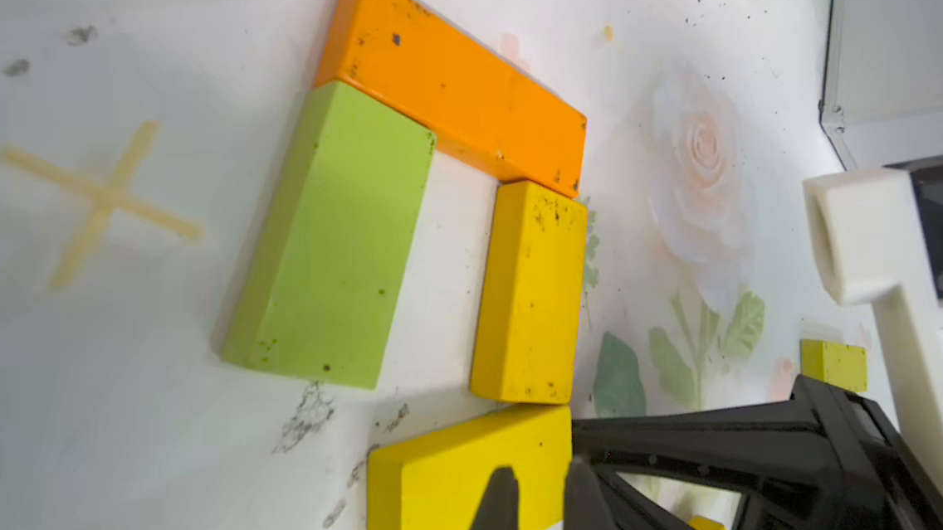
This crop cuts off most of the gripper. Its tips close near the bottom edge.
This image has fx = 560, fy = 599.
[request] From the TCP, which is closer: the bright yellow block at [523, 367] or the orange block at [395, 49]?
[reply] I'd say the bright yellow block.
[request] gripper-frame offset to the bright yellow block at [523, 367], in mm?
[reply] The gripper should go 7 mm to the left, 26 mm down and 56 mm forward.
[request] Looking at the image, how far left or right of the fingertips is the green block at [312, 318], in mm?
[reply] Something like 49 mm to the left.
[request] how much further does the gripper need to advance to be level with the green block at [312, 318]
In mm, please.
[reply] About 30 mm along the axis.
